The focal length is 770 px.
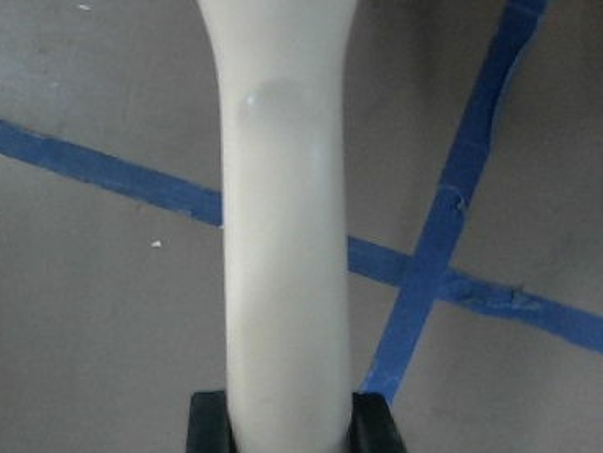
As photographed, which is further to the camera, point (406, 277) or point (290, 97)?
point (406, 277)

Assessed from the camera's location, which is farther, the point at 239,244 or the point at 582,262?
the point at 582,262

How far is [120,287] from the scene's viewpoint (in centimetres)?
23.1

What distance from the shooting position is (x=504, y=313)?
0.754 ft

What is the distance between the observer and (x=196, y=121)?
0.707 feet

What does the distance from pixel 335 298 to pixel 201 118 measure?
0.298 ft

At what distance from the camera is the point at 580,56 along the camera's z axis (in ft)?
0.679

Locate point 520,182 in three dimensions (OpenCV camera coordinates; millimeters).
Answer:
(60, -12, 218)

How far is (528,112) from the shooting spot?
8.34 inches

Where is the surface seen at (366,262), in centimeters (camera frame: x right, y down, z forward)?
(1.9, 1.0, 22.6)

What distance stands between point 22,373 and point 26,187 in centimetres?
6.2

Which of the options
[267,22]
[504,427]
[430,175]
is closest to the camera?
[267,22]

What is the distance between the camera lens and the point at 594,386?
236mm

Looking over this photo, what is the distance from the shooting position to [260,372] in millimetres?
141

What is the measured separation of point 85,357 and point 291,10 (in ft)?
0.480

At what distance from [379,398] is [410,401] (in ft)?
0.295

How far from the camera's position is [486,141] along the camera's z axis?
215 mm

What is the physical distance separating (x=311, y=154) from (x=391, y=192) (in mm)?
85

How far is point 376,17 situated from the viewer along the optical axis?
8.08 inches

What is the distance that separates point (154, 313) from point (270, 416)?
0.331 feet

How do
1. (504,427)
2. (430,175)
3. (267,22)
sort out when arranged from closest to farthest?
1. (267,22)
2. (430,175)
3. (504,427)

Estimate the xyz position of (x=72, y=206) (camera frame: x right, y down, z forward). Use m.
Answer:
(-0.068, -0.006, 0.224)
